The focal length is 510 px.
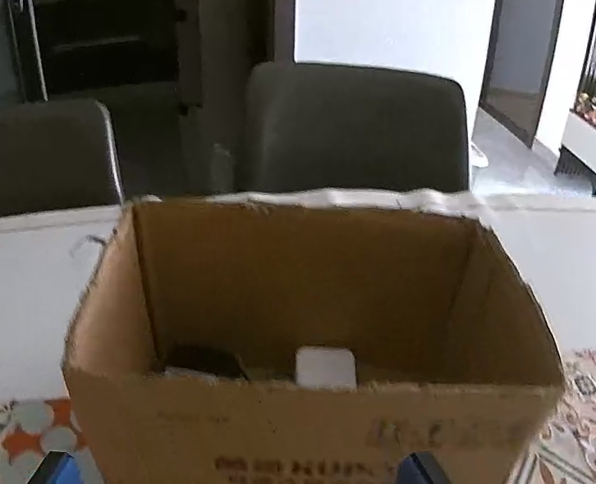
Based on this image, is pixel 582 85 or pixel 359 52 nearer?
pixel 359 52

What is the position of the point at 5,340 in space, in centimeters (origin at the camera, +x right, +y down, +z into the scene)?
(-27.0, 8.4, 40.5)

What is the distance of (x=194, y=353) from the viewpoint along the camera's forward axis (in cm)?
36.7

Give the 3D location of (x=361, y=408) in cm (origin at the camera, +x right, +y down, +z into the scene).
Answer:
(2.8, 6.9, 20.3)

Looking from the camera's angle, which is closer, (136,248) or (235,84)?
(136,248)

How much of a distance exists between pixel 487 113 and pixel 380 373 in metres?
3.459

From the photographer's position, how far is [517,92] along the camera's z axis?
352.0 centimetres

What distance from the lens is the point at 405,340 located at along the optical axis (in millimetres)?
379

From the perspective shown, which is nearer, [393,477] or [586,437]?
[393,477]

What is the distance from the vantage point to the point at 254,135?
0.780 metres

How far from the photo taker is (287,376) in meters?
0.383

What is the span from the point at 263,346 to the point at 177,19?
1.393 m

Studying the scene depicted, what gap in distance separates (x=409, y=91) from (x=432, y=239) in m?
0.531

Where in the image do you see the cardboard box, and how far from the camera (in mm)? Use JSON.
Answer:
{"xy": [311, 426], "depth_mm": 210}

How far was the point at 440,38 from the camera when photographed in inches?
55.14

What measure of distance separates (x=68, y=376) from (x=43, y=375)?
0.221m

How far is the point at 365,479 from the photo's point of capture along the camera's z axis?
0.238 metres

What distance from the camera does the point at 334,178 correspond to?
801 millimetres
